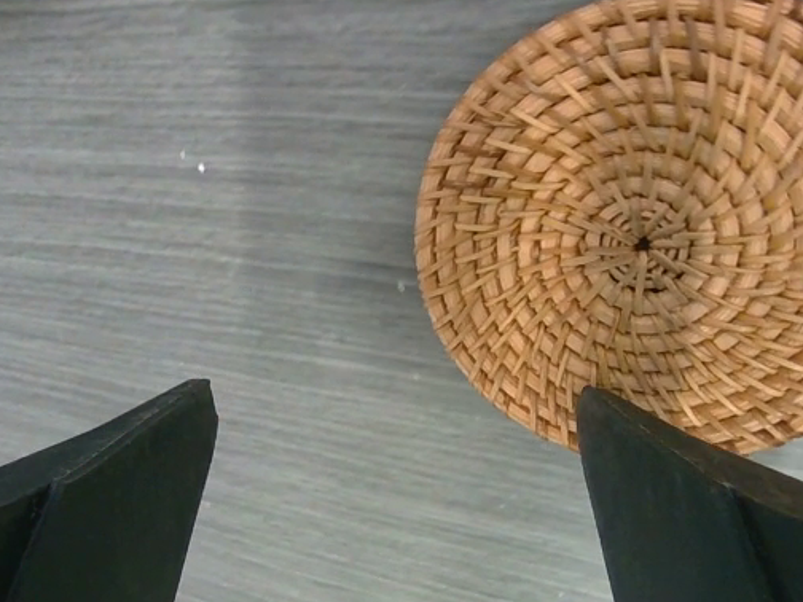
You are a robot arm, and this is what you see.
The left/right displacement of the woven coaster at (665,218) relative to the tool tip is 2.2 inches to the right.
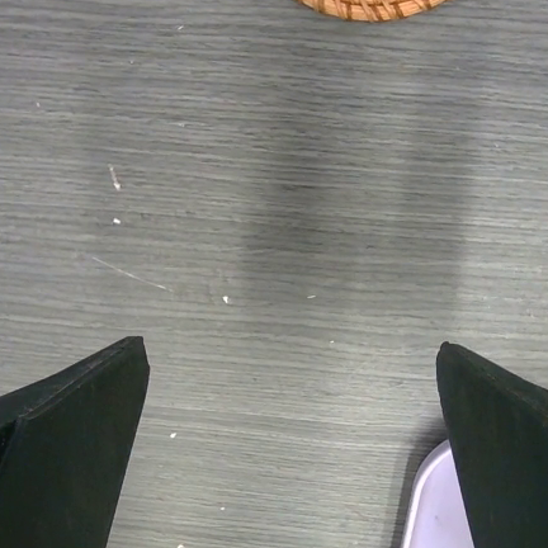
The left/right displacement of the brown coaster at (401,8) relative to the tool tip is 1.5 inches to the right.
